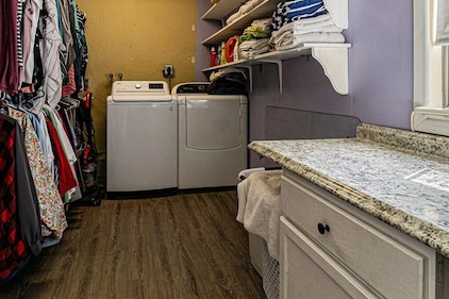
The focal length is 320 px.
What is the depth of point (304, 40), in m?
1.56
